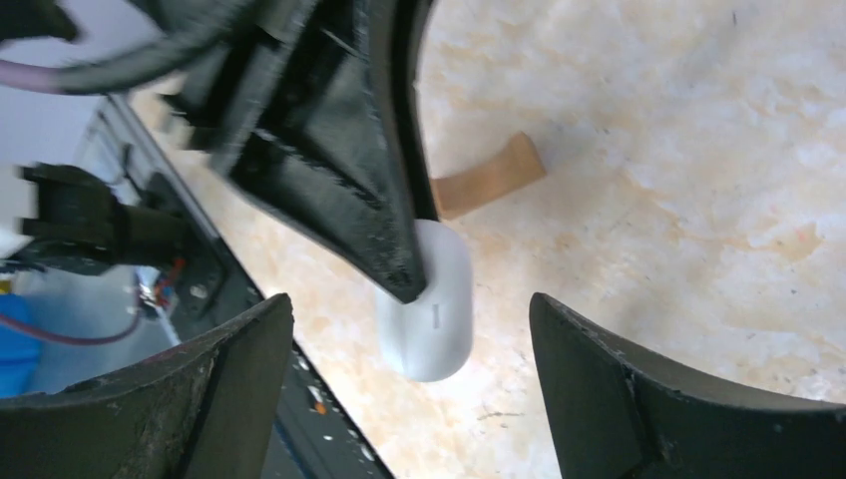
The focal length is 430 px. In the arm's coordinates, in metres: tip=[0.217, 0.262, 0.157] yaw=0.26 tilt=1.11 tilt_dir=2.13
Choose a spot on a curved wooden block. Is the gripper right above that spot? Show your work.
Curved wooden block: at (512, 170)
Going straight down, the gripper lands at: (420, 302)
Offset right in the picture: about -0.004 m
Offset up in the picture: about 0.085 m
Picture right, in the arm's axes = (cos(yaw), sin(yaw)) = (cos(0.26), sin(0.26)) = (0.966, 0.257)
Picture up, in the arm's axes = (-sin(yaw), cos(yaw)) = (-0.257, 0.966)
Move = offset right * picture right + offset up * picture up = -0.004 * (0.966, 0.257) + 0.085 * (-0.257, 0.966) = (-0.026, 0.081) m
Target = tip + move = (0.217, 0.262) + (-0.026, 0.081) = (0.191, 0.343) m
Length of the move = sqrt((-0.026)^2 + 0.081^2) = 0.085 m
Lined up (within 0.02 m)? 0.085 >= 0.02, so no
